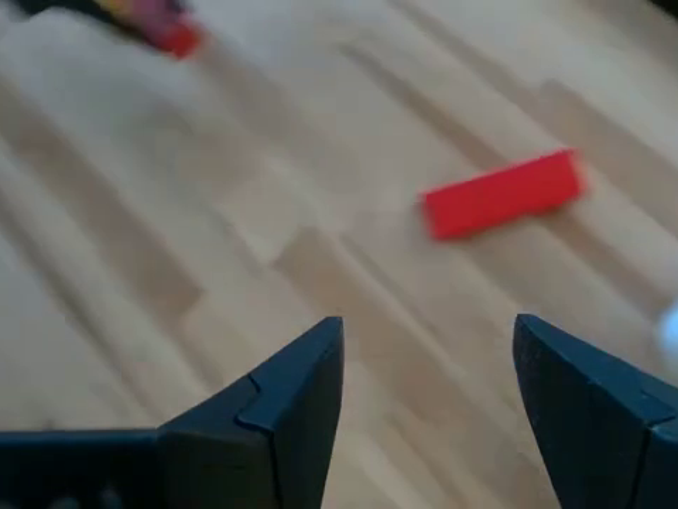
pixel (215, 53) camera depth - 0.335 m
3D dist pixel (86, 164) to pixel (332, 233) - 0.197 m
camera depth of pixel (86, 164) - 0.356 m
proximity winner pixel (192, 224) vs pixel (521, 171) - Pixel (521, 171)
